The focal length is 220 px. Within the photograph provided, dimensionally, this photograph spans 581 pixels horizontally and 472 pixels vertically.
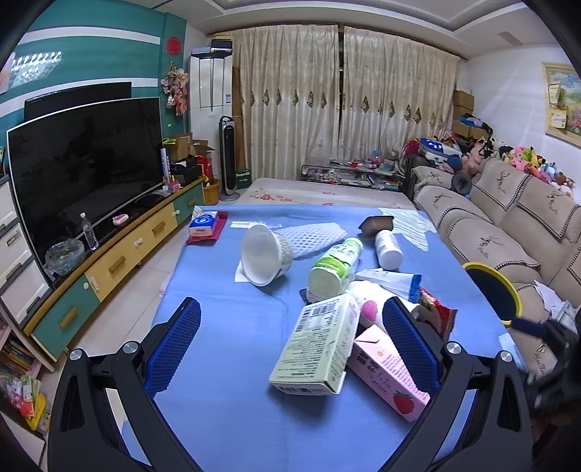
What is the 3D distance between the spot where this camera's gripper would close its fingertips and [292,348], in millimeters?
131

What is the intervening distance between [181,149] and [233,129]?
2.130ft

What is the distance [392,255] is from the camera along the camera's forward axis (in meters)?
0.38

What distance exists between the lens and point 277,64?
7.155 feet

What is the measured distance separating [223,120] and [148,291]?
1860 millimetres

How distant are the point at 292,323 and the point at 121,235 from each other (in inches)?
56.88

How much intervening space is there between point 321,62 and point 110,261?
2.99 meters

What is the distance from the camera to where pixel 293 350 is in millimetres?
225

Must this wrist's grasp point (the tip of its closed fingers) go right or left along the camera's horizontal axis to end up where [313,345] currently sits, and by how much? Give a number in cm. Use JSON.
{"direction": "right", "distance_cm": 2.5}

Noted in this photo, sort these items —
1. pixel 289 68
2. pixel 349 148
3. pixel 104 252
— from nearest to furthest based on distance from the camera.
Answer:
pixel 104 252
pixel 289 68
pixel 349 148

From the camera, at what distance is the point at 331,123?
2576mm

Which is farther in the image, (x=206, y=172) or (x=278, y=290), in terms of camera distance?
(x=206, y=172)

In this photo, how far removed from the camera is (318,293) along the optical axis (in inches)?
12.54

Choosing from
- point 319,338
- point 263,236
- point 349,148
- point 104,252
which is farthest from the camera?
point 349,148

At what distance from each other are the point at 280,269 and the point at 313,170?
2531 mm

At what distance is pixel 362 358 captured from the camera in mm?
213

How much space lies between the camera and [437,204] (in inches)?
61.69

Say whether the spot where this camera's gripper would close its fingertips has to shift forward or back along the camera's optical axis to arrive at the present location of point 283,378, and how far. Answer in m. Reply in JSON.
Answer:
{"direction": "forward", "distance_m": 0.064}

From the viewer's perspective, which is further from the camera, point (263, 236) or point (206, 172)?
point (206, 172)

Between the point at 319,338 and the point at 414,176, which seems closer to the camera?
the point at 319,338

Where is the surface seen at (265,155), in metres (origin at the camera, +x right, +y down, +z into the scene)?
(-0.318, -1.112, 2.812)

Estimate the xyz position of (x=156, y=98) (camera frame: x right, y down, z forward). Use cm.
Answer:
(-118.5, -126.0, 144.3)

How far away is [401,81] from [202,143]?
2543mm

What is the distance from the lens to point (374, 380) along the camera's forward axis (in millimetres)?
203

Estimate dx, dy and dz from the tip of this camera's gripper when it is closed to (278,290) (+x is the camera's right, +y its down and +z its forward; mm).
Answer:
(-17, 46, 220)

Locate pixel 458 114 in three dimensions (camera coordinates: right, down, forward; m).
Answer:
(2.207, -1.633, 1.934)

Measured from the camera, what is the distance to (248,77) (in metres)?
2.30
